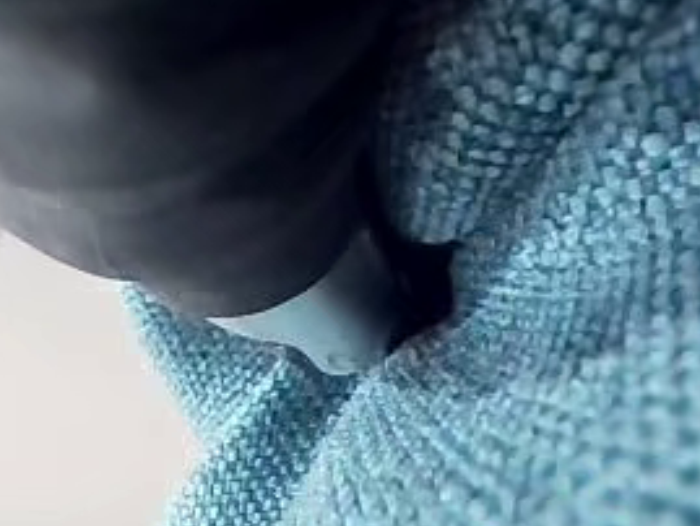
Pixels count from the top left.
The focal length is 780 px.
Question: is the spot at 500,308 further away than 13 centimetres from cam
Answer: no

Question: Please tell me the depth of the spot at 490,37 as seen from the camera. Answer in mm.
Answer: 63 millimetres

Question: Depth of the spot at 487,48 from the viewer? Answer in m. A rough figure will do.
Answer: 0.06 metres

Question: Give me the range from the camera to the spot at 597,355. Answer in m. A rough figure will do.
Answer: 0.06 metres

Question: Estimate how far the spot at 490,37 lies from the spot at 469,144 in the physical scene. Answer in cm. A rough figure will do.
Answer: 1 centimetre

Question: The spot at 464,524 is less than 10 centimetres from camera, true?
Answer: yes

